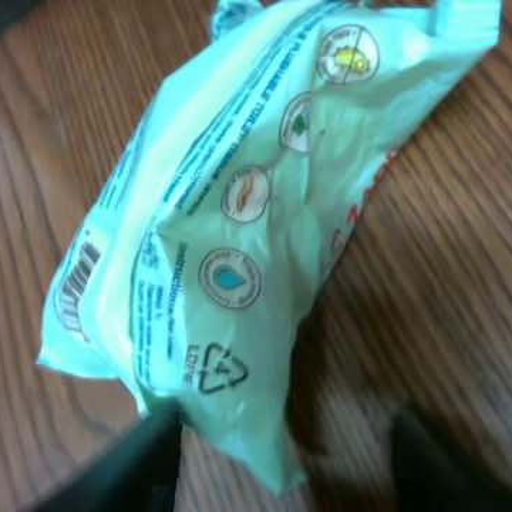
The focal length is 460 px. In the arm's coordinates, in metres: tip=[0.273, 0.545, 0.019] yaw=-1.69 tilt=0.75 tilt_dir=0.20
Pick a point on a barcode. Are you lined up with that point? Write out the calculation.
Barcode: at (78, 289)
Where the gripper would land if lowered vertically: (283, 423)
Offset right in the image ~ -0.038 m
Offset up in the image ~ 0.027 m
Image right, in the arm's axes = (cos(yaw), sin(yaw)) = (cos(-1.69), sin(-1.69)) = (-0.119, -0.993)
Image up, in the arm's axes = (-sin(yaw), cos(yaw)) = (0.993, -0.119)
Move = offset right * image right + offset up * image up = -0.038 * (-0.119, -0.993) + 0.027 * (0.993, -0.119) = (0.031, 0.035) m
New position = tip + move = (0.273, 0.545) + (0.031, 0.035) = (0.304, 0.580) m
Length of the move = sqrt(0.031**2 + 0.035**2) = 0.047 m
Lined up (within 0.02 m)? 0.047 >= 0.02, so no
